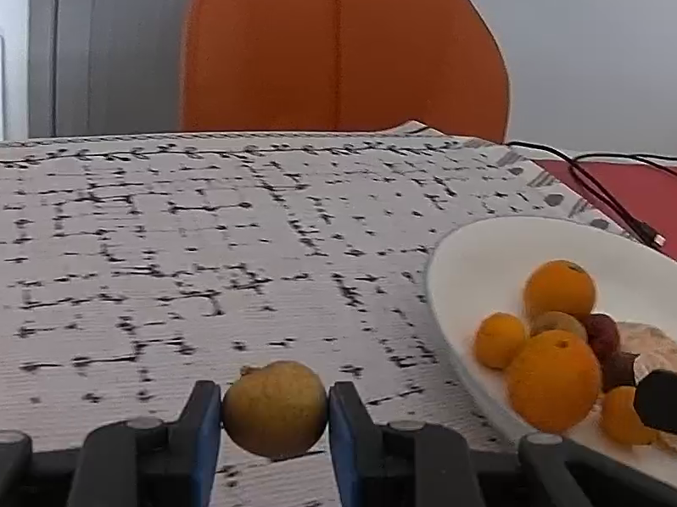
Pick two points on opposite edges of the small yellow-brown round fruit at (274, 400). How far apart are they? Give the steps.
Actual span ≈ 2.2 cm
Edges: (274, 362), (274, 459)
Span in the image = 459 - 362 = 97 px
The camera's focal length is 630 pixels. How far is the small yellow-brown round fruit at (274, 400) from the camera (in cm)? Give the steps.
Distance from the camera = focal length * actual span / span in the image = 630 * 2.2 / 97 = 14.3 cm
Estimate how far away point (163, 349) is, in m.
0.256
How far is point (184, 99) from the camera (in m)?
0.622
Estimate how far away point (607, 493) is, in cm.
7.9
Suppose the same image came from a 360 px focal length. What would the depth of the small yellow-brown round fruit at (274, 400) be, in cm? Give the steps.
Distance from the camera = focal length * actual span / span in the image = 360 * 2.2 / 97 = 8.2 cm
